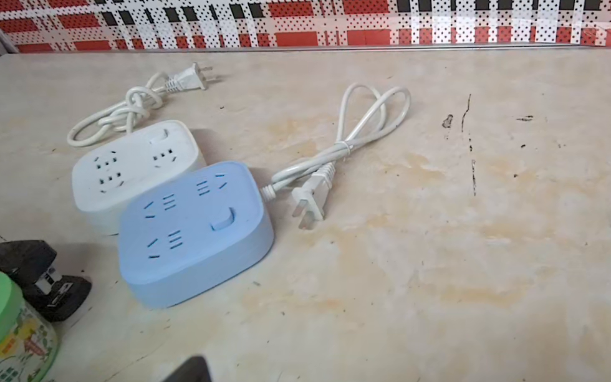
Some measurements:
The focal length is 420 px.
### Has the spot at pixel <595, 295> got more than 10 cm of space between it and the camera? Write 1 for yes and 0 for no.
1

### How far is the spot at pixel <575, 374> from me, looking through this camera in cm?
21.0

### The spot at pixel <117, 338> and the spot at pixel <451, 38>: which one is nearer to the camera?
spot at pixel <117, 338>

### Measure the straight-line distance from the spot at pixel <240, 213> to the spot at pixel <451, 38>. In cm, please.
38.7

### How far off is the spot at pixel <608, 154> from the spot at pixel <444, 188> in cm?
14.5

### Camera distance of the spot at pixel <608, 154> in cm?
30.4

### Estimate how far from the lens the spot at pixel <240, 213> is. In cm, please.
33.2

